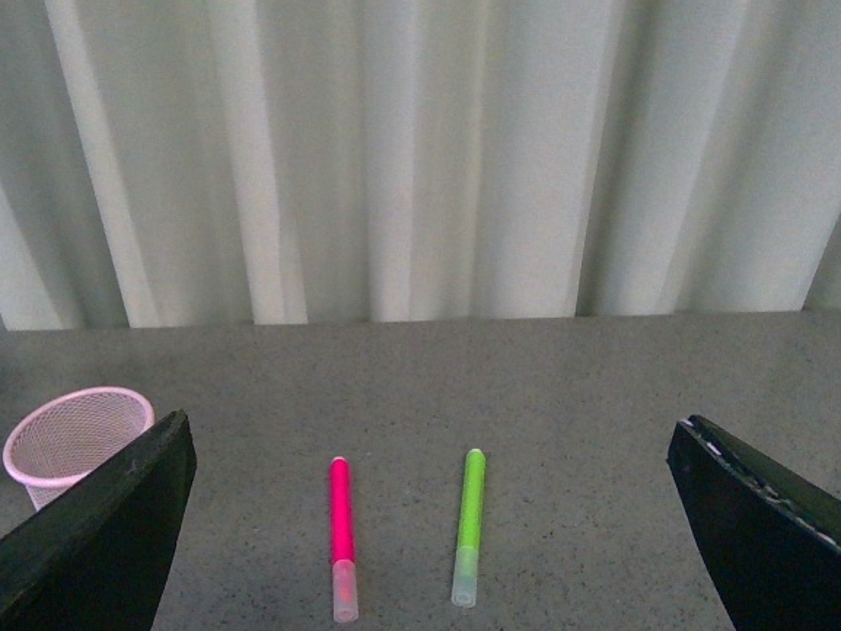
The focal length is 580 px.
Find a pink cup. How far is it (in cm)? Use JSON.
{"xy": [76, 442], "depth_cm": 41.1}
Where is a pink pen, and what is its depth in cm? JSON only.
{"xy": [341, 520], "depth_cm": 42.1}
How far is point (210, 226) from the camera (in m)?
0.67
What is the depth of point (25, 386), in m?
0.58
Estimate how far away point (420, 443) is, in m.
0.50
